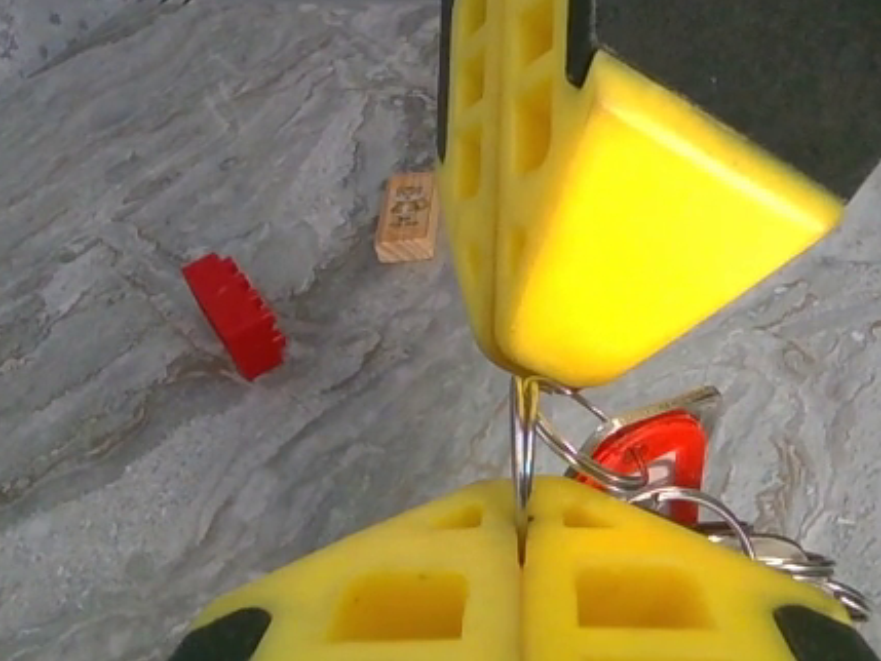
- If this photo were flipped left-to-right, on which side would the red block at (x=241, y=319) appear, right or left?
A: left
B: right
- B
- If you cut the photo vertically between the tan wooden block at (x=409, y=210) and the red block at (x=241, y=319), would the red block at (x=241, y=319) be on the right-hand piece?
A: no
B: yes
- A
